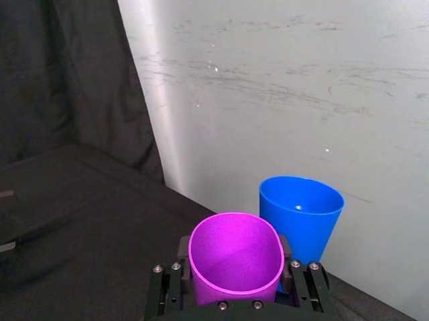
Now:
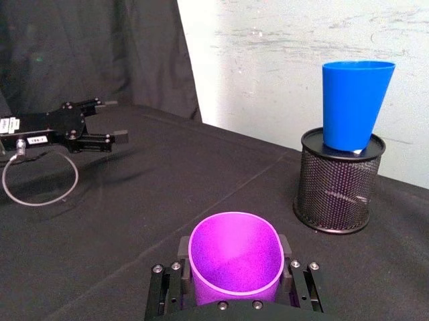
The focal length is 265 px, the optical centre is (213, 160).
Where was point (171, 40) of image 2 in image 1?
[119, 71]
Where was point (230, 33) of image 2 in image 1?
[185, 64]
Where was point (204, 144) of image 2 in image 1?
[141, 214]
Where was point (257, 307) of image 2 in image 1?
on the gripper
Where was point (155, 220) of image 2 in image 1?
out of view
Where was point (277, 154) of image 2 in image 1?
hidden
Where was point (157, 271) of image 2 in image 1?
on the gripper
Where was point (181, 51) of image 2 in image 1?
[132, 82]
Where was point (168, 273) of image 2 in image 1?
on the gripper
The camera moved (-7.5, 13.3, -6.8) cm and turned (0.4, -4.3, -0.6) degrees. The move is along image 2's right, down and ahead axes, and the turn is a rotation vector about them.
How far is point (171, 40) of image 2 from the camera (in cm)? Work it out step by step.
Same point in image 1: (119, 71)
Lens distortion: small
Without the rotation = (119, 71) rotated by (-0.4, 4.3, 0.6) degrees = (142, 74)
Shift in y = 74 - 40 = 34 px
Pixels from centre = 74 - 160 = -86 px
Depth = (focal length * move down - pixels from centre * move ahead) / shift = (265 * 13.3 - (-86) * (-6.8)) / 34 = (3524.5 - 584.8) / 34 = 2939.7 / 34 = 86.5 cm
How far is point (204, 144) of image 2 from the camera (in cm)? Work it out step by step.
Same point in image 1: (141, 214)
Lens distortion: small
Without the rotation = (141, 214) rotated by (-0.4, 4.3, 0.6) degrees = (161, 214)
Shift in y = 214 - 144 = 70 px
Pixels from centre = 214 - 160 = 54 px
Depth = (focal length * move down - pixels from centre * move ahead) / shift = (265 * 13.3 - 54 * (-6.8)) / 70 = (3524.5 - (-367.2)) / 70 = 3891.7 / 70 = 55.6 cm
